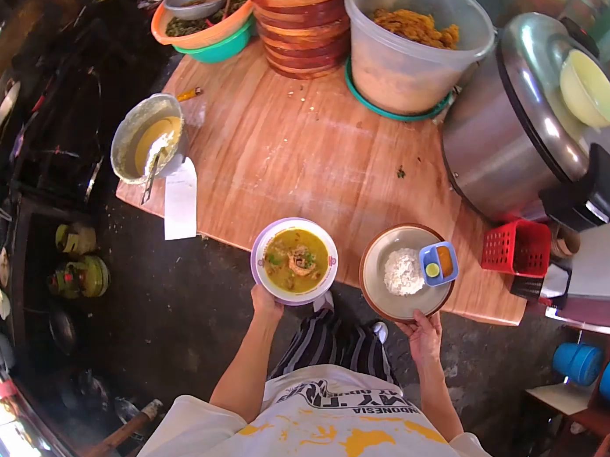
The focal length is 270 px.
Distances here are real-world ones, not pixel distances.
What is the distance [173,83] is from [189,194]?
381 mm

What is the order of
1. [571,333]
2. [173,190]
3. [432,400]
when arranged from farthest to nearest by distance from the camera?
[571,333], [173,190], [432,400]

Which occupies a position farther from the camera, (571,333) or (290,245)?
(571,333)

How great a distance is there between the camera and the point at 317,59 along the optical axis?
567 mm

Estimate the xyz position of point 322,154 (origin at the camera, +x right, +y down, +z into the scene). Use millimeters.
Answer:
(38, -172, 614)

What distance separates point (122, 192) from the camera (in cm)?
66.4

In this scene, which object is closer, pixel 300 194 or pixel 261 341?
pixel 261 341

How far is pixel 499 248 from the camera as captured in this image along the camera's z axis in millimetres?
463

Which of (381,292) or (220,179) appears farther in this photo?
(220,179)

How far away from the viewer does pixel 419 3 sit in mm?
451

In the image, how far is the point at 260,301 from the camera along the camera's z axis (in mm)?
515

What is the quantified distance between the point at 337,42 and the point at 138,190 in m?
0.647

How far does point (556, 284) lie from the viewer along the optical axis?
39.3 centimetres

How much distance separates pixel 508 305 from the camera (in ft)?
1.699

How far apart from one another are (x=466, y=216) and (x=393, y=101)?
322 mm

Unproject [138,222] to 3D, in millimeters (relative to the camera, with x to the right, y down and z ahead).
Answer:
(-1097, -25, 1530)

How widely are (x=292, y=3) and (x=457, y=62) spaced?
335mm

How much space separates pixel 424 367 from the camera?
1.429 feet

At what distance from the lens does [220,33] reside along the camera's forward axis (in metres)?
0.518

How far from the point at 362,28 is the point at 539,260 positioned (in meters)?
0.606

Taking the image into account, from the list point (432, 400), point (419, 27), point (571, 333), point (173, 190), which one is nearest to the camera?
point (432, 400)

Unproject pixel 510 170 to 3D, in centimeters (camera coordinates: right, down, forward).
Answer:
(38.3, -10.7, 39.0)

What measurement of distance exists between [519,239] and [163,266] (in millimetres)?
1667
